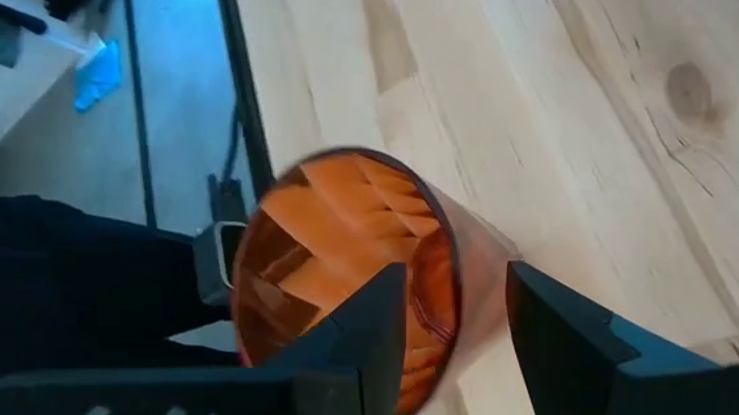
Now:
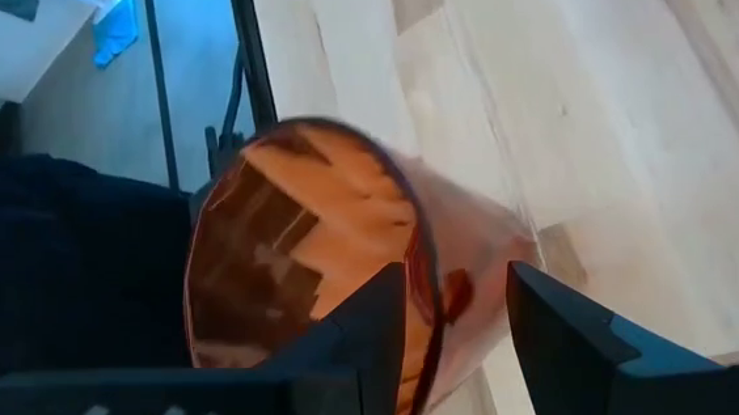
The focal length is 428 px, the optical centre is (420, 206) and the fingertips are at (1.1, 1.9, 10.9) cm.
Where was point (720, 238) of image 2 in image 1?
[642, 261]
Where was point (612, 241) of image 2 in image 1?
[560, 266]
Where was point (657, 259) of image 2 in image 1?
[595, 280]
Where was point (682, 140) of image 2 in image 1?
[610, 183]
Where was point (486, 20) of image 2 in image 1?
[453, 85]
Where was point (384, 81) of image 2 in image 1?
[368, 135]
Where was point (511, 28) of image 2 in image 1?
[474, 92]
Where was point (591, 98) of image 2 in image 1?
[540, 150]
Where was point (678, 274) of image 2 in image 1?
[612, 291]
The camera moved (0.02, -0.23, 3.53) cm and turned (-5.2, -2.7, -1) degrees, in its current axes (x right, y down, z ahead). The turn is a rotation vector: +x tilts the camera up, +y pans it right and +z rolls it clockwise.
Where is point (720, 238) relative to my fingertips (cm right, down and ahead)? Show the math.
In image 1: (642, 261)
Lens distortion: small
With the camera's turn undone = (642, 261) rotated by (5.2, 2.7, 1) degrees = (666, 227)
Disparity in x = 666 - 720 = -54 px
Pixels from centre = 666 - 420 = 246 px
Depth = (focal length × move right - pixels from centre × move ahead) / disparity = (428 × 0.02 - 246 × 3.53) / (-54) = (8.56 - 868.38) / (-54) = -859.82 / (-54) = 15.9 cm
Right of the camera ≈ 11.3 cm
Down from the camera ≈ 1.2 cm
From the fingertips = (right, down, depth) - fingertips = (11.3, 1.2, 15.9) - (1.1, 1.9, 10.9) = (10.2, -0.7, 5.0) cm
Between the fingers? no
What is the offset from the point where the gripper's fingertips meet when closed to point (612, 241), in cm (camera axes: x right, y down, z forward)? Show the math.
In image 1: (560, 266)
Lens distortion: small
With the camera's turn undone = (560, 266) rotated by (5.2, 2.7, 1) degrees = (581, 230)
Disparity in x = 581 - 612 = -31 px
Pixels from centre = 581 - 420 = 161 px
Depth = (focal length × move right - pixels from centre × move ahead) / disparity = (428 × 0.02 - 161 × 3.53) / (-31) = (8.56 - 568.33) / (-31) = -559.77 / (-31) = 18.1 cm
Right of the camera = (x - centre x) × depth / focal length = (612 - 420) × 18.1 / 428 = 8.1 cm
Down from the camera = (y - centre y) × depth / focal length = (241 - 206) × 18.1 / 428 = 1.5 cm
From the fingertips = (right, down, depth) - fingertips = (8.1, 1.5, 18.1) - (1.1, 1.9, 10.9) = (7.0, -0.4, 7.2) cm
Between the fingers? no
